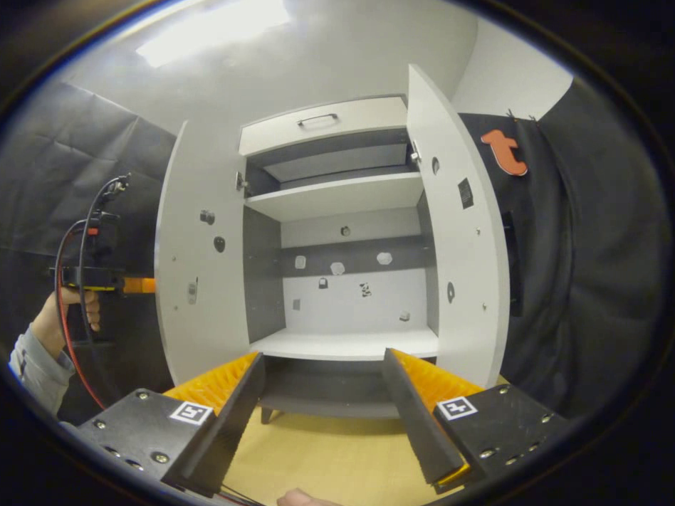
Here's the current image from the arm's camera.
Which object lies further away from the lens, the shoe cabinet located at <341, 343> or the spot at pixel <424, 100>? the shoe cabinet located at <341, 343>
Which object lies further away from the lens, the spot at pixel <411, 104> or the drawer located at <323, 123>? the drawer located at <323, 123>
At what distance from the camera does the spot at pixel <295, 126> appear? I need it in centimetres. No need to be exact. 59 cm
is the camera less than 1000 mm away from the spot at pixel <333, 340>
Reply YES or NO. YES
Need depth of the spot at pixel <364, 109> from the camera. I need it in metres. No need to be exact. 0.55 m
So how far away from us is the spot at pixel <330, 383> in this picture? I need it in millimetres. 642 mm
